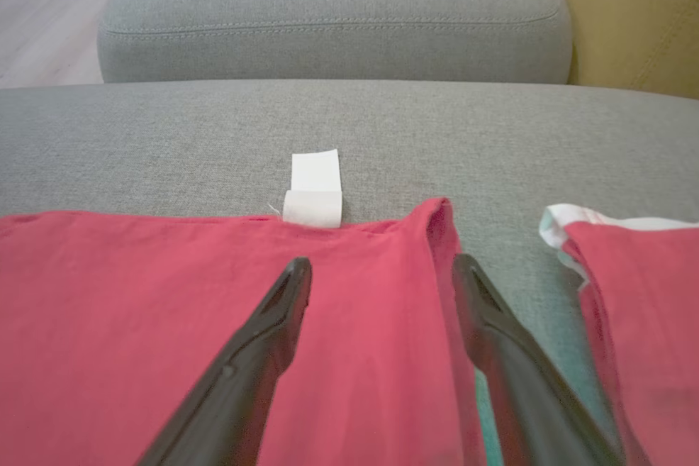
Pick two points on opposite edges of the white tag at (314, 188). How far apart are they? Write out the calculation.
Physical size ≈ 2.5 cm
Edges: (291, 188), (340, 188)
Apparent size = 340 - 291 = 49 px
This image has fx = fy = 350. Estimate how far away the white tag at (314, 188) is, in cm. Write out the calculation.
Depth = focal length × physical size / apparent size = 350 × 2.5 / 49 = 17.9 cm
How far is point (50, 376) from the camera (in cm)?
11.9
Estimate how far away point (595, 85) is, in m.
0.38
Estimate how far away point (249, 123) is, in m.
0.21
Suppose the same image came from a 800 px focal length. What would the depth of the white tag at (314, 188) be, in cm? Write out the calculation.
Depth = focal length × physical size / apparent size = 800 × 2.5 / 49 = 40.8 cm
